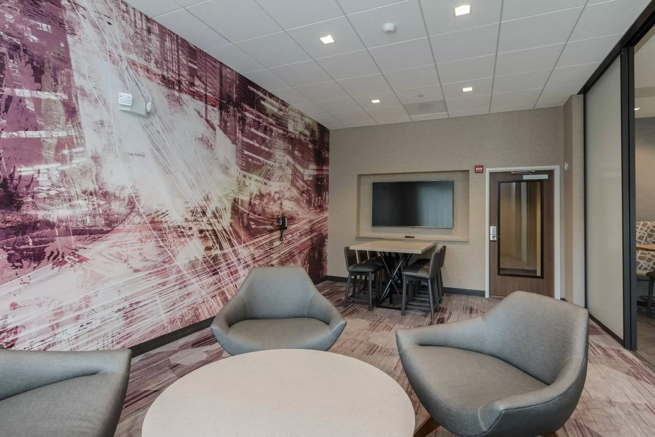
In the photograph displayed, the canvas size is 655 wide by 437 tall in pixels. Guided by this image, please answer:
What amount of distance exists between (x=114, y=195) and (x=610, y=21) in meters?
4.51

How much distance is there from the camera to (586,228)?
4266 mm

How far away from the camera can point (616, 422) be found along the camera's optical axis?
2.02 metres

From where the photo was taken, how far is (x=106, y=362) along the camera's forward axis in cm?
161

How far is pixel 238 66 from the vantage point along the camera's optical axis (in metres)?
3.97

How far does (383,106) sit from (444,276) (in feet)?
9.93

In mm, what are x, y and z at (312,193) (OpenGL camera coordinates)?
(-274, 459, -6051)

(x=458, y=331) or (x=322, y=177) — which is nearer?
(x=458, y=331)

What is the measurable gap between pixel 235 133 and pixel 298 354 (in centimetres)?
308

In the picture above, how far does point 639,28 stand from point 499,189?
284 cm

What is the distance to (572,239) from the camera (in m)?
4.44

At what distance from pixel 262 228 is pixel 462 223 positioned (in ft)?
11.5

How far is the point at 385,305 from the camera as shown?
15.5ft

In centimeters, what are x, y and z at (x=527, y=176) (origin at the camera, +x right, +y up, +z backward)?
(319, 66, -526)

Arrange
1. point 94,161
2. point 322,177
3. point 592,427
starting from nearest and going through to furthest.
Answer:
point 592,427, point 94,161, point 322,177

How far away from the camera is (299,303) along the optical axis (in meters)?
2.75

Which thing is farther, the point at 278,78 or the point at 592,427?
the point at 278,78

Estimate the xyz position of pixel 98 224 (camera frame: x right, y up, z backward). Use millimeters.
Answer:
(-1817, -46, -2617)

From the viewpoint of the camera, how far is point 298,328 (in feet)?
7.79

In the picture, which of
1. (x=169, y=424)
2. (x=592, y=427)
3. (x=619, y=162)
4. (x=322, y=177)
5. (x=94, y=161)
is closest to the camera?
(x=169, y=424)

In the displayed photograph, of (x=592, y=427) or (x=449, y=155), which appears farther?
(x=449, y=155)

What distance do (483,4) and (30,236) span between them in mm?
3833

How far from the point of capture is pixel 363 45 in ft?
11.1
